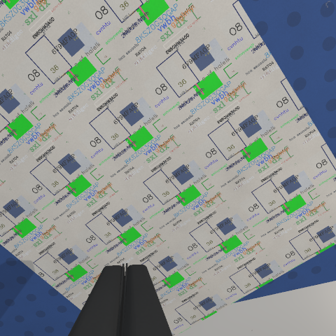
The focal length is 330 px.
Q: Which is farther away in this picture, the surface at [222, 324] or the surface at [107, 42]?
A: The surface at [222, 324].
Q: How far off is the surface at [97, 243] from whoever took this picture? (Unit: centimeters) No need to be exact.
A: 23 centimeters.
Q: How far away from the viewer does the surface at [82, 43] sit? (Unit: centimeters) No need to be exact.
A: 18 centimeters.
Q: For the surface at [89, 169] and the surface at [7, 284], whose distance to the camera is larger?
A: The surface at [7, 284].
